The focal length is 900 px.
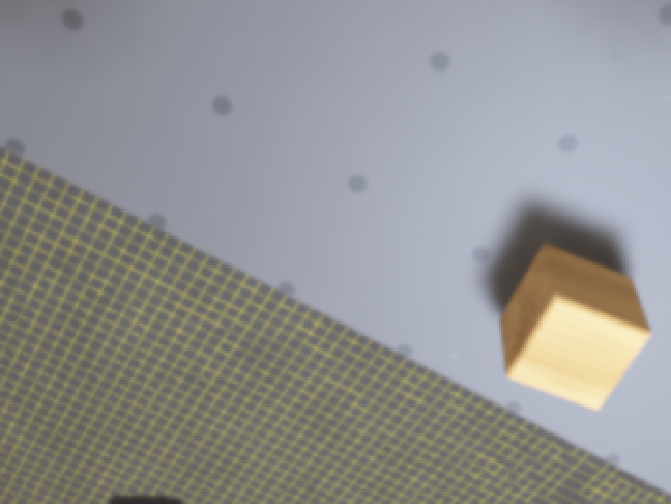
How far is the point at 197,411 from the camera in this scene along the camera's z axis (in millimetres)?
1073

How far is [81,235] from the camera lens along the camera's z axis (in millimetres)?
966

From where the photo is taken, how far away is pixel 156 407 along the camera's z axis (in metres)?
1.075

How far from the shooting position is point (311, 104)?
216 millimetres

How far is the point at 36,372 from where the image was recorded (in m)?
1.064

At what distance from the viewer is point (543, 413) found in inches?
10.08

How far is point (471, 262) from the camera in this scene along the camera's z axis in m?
0.233

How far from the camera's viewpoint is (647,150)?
0.697 feet
